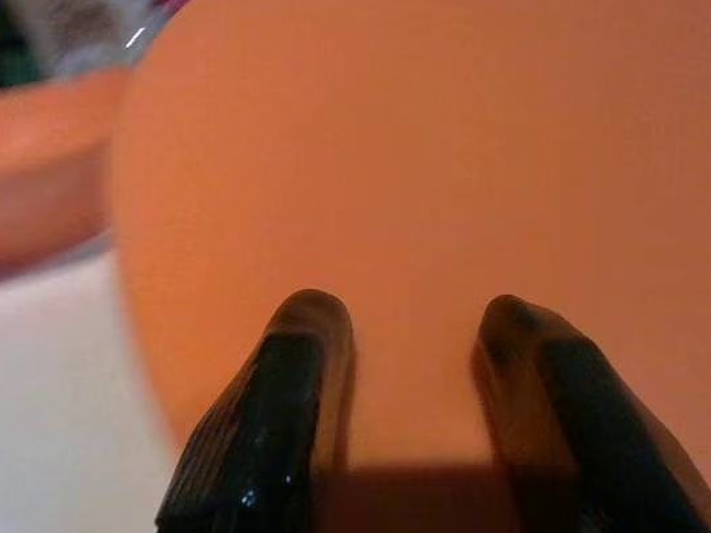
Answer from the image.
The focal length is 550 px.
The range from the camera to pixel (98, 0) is 14.1 in.
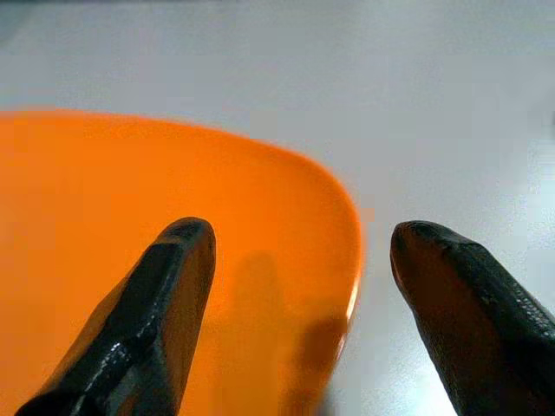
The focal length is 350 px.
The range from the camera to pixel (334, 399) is 4.2 in.
